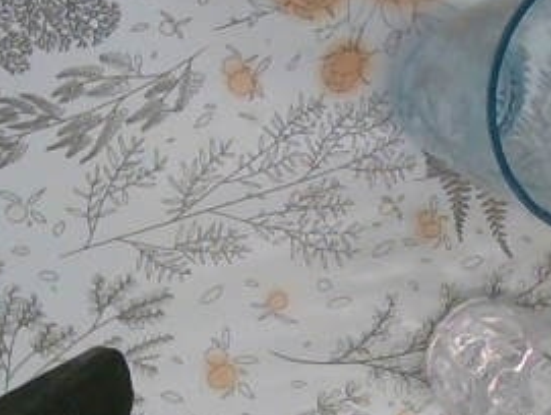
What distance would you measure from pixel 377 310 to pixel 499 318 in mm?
62

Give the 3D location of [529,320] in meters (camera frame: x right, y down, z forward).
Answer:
(0.105, 0.047, 0.319)

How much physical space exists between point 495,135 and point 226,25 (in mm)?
157

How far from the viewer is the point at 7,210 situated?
0.34 metres

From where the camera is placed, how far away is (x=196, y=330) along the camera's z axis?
36.1cm

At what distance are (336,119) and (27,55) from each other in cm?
12.9

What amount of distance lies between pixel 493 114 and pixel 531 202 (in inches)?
1.15

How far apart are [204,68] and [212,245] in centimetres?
7.6

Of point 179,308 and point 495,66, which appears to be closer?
point 495,66

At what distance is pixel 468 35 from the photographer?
25.2 cm

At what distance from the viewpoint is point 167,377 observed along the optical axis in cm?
36.2

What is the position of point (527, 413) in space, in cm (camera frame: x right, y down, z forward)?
(8.4, 6.8, 25.3)

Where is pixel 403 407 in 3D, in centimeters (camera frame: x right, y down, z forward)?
(6.3, 9.8, 38.1)

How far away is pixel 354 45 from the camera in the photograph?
351 millimetres

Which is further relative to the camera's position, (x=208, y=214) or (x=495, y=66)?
(x=208, y=214)

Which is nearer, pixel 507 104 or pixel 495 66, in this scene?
pixel 495 66

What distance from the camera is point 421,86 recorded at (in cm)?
30.0

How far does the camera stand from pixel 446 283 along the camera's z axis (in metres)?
0.37

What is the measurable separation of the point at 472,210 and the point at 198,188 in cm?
12.7

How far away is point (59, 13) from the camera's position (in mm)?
333

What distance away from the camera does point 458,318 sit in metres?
0.36
